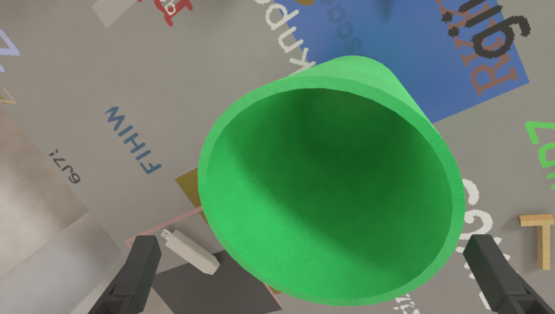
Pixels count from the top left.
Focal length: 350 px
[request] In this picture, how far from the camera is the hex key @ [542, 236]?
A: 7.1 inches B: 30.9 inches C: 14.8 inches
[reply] A
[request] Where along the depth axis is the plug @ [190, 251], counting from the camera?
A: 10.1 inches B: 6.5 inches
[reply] A
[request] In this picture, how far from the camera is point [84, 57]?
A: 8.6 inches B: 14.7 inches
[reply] A
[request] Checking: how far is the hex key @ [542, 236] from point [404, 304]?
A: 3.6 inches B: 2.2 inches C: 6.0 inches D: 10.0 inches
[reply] A
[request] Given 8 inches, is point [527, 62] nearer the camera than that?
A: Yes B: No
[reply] A
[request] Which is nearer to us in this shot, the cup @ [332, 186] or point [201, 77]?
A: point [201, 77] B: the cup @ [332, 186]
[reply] B
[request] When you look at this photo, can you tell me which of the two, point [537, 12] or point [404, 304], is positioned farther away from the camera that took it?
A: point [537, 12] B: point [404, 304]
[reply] B
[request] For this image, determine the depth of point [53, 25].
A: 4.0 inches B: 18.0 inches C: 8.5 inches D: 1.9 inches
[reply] C
